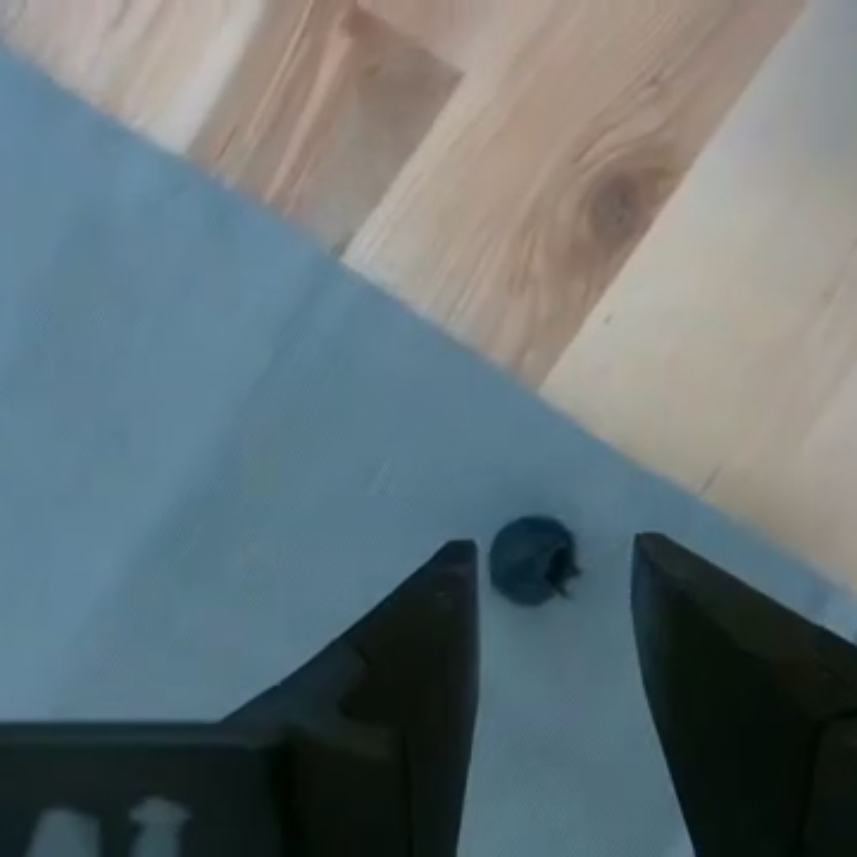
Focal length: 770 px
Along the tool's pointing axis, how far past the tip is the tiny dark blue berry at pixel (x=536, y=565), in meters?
I'd say 0.024 meters.
